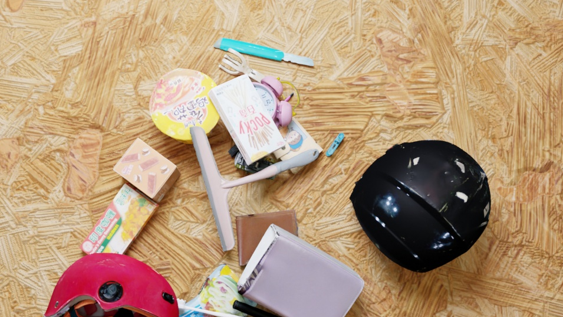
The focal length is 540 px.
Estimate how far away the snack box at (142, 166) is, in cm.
105.1
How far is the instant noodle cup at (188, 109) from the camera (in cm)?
106.6
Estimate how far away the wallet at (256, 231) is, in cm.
107.3
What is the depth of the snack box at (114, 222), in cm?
105.0
